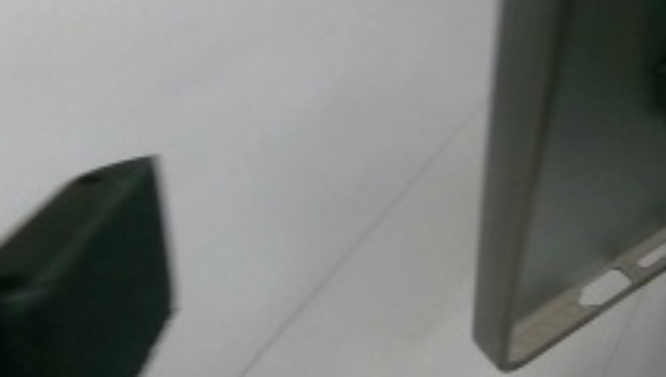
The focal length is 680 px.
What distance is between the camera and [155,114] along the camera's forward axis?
10.54 inches

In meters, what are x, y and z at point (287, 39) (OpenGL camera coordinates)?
(-0.019, 0.063, -0.304)

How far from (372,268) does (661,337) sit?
0.103m

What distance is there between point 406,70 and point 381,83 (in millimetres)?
15

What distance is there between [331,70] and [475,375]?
0.145 meters

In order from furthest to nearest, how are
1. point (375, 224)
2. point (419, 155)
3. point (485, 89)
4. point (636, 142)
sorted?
point (485, 89)
point (419, 155)
point (375, 224)
point (636, 142)

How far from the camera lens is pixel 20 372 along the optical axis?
0.074 meters

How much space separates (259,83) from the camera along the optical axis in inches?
11.20

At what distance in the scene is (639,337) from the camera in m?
0.223

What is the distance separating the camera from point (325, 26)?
12.31 inches

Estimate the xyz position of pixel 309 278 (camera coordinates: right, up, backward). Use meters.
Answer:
(-0.007, -0.030, -0.226)

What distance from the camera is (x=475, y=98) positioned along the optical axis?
11.51 inches

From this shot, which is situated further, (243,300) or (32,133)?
(32,133)

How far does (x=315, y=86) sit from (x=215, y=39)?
4.9 centimetres

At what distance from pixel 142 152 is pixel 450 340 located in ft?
0.423

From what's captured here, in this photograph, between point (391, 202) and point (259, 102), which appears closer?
point (391, 202)

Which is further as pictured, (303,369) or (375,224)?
(375,224)

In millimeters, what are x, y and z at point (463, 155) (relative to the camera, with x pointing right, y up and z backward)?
(52, 13, -270)

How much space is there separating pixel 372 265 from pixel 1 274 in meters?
0.165

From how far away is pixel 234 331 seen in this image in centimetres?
21.2

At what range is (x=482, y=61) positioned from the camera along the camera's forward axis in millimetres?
309

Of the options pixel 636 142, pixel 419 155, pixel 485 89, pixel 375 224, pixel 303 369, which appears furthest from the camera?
pixel 485 89

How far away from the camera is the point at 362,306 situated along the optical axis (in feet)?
0.726
